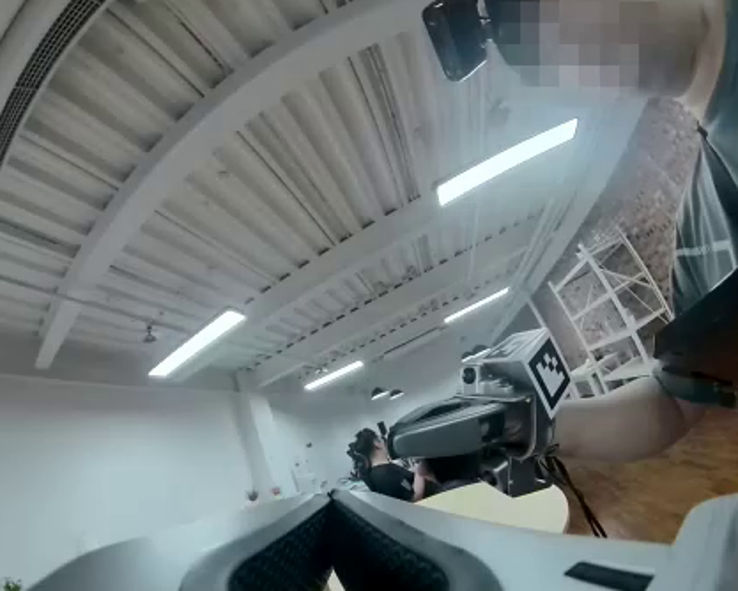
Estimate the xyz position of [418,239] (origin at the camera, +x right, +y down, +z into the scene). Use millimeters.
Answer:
(558, -635, 3069)

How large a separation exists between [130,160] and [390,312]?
336.2 centimetres

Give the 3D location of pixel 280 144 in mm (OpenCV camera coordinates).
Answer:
(-511, -948, 1537)

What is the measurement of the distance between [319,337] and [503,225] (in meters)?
3.07

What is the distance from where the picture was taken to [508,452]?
0.634 feet

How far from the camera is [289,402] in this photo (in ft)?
14.57

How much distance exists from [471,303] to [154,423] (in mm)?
4855

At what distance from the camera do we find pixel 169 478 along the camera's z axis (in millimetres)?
2010

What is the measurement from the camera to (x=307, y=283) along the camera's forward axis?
8.506ft

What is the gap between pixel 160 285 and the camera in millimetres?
1906

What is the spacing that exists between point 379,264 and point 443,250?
0.92 meters

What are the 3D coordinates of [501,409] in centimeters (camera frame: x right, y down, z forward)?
(11.0, 8.8, 19.4)

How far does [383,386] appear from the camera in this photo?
5137 millimetres

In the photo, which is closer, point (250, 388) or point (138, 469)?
point (138, 469)

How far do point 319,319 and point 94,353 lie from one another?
2843mm

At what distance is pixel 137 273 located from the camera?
1.68m

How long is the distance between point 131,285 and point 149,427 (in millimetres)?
1740

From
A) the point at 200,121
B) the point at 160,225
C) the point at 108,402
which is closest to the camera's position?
the point at 200,121

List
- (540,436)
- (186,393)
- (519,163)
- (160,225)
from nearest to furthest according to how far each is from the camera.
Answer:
1. (540,436)
2. (160,225)
3. (519,163)
4. (186,393)

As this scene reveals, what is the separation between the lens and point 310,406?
15.199 feet

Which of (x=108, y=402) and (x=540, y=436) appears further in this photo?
(x=108, y=402)

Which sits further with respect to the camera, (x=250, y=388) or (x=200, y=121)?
(x=250, y=388)

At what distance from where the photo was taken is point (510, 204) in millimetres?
3119
